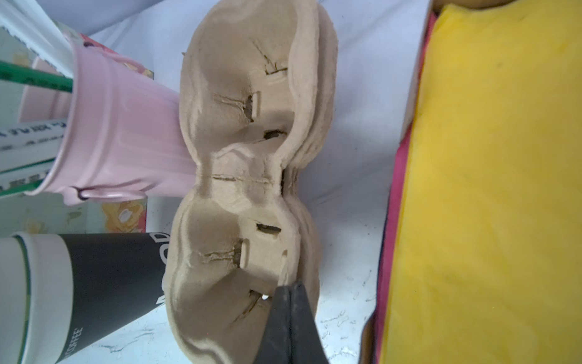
depth from camera for pixel (92, 192)
(Unit: cm) Number only.
12.6

Could you estimate how far pixel (130, 10) is from the camera in cm? Number only.
33.7

Camera distance of the stacked cups located at (115, 270) in cm? Number only.
15.5

